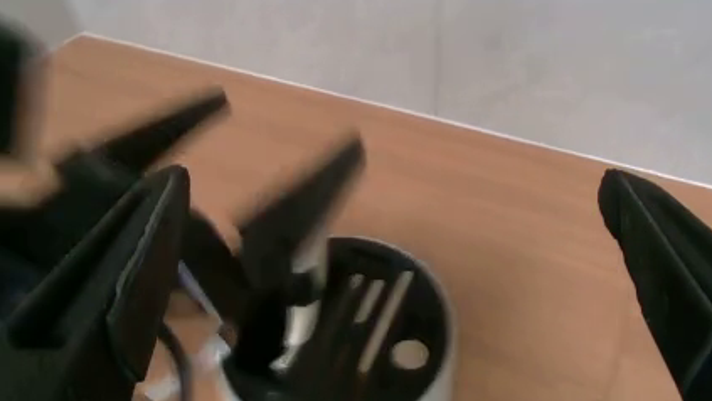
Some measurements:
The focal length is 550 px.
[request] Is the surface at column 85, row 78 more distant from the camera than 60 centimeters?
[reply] Yes.
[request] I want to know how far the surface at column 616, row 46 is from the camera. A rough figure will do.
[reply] 63 centimeters.
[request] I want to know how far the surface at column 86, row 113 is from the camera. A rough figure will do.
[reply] 99 centimeters.
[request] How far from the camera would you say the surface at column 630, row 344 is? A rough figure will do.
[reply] 55 centimeters.
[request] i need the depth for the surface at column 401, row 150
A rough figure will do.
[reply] 81 centimeters.
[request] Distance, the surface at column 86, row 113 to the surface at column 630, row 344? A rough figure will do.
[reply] 93 centimeters.
